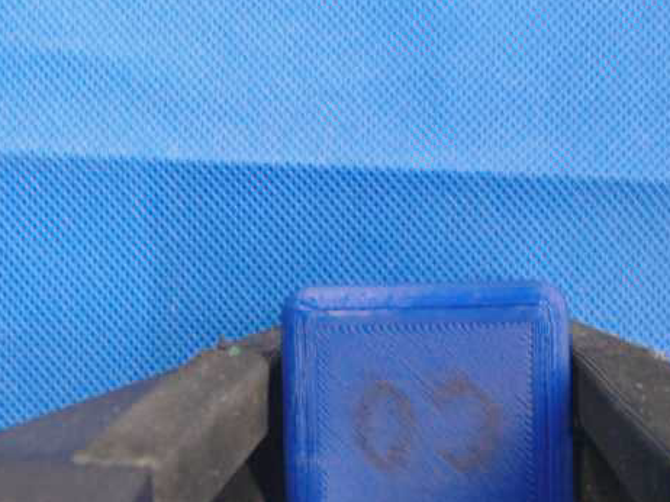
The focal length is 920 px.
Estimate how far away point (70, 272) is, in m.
0.173
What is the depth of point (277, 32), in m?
0.170
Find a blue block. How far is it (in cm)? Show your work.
Position in the image: (424, 414)
Endpoints: (284, 422), (568, 418)
Span in the image = √((568 − 284)² + (422 − 418)²) = 284 px
Actual span ≈ 4.1 cm
Depth = focal length × actual span ÷ span in the image = 920 × 4.1 ÷ 284 = 13.3 cm
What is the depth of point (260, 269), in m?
0.173
